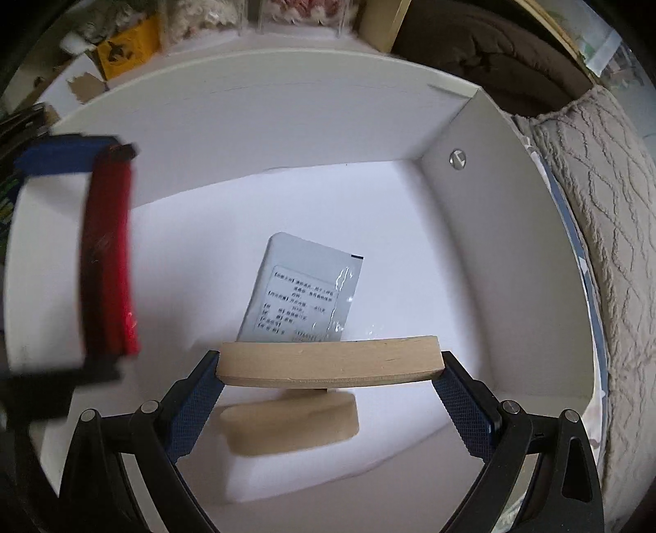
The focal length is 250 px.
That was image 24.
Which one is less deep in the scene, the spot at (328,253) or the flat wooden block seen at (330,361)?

the flat wooden block seen at (330,361)

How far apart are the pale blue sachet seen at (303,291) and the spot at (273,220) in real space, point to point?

2.5 inches

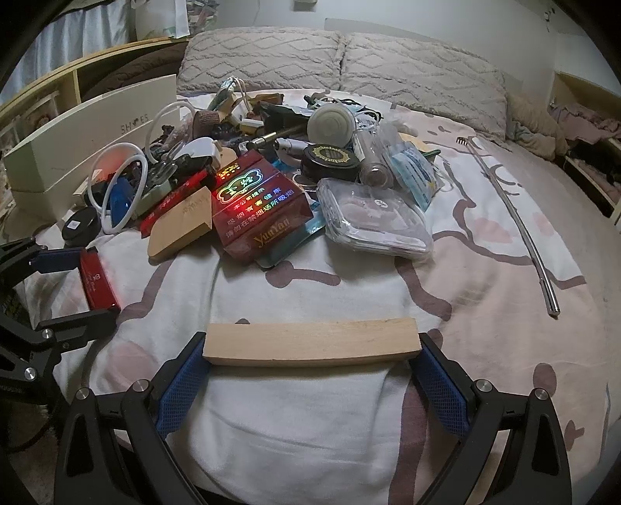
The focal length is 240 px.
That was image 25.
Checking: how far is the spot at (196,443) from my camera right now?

2.8 inches

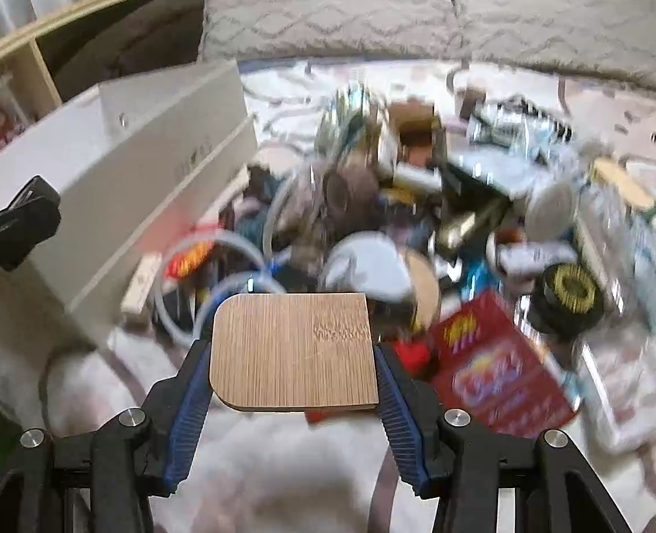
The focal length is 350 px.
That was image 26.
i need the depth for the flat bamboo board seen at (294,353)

4.5 inches

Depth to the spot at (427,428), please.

3.0 inches

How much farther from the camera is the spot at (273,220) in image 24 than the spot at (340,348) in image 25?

3.6 inches

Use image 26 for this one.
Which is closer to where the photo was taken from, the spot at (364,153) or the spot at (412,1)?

the spot at (364,153)

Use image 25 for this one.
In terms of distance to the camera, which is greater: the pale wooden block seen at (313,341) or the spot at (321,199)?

the spot at (321,199)

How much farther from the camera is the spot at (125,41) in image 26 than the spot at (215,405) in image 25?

19.3 inches

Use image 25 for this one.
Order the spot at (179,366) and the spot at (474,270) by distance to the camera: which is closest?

the spot at (179,366)

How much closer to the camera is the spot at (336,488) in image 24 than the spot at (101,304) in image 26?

3.3 inches

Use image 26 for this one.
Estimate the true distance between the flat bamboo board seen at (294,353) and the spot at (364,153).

8.3 inches

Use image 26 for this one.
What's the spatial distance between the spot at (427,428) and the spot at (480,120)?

12.2 inches

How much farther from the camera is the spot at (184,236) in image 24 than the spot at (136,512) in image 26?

4.9 inches

